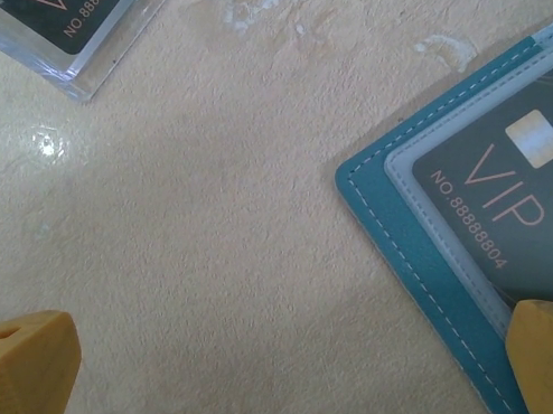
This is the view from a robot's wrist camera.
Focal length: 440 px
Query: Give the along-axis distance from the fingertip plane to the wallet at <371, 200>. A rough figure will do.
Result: 0.02 m
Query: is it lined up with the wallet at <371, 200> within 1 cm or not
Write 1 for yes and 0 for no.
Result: 0
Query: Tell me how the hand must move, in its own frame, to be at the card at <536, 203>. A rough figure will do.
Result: right 0.05 m, up 0.02 m, forward 0.01 m
